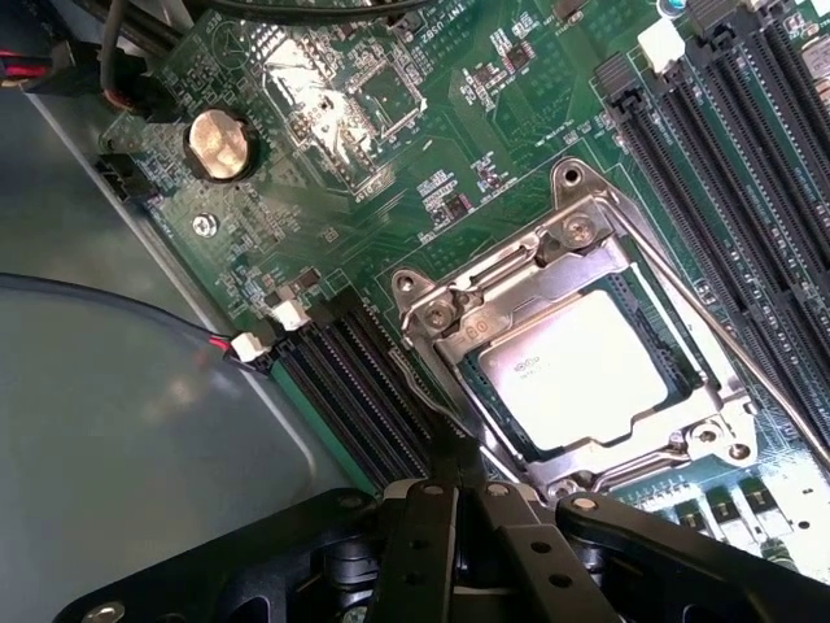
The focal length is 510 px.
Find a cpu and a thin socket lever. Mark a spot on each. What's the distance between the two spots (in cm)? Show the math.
Cpu: pixel (582, 370), depth ≈ 14.5 cm
Thin socket lever: pixel (424, 399), depth ≈ 16.8 cm
Offset across the image ≈ 4.6 cm
Depth offset = 16.8 - 14.5 = 2.3 cm
Straight-line distance = √(offset across the image² + depth offset²) = √(4.6² + 2.3²) = 5.1 cm
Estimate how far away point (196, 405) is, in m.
0.154
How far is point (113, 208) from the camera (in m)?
0.165
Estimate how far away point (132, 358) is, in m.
0.144
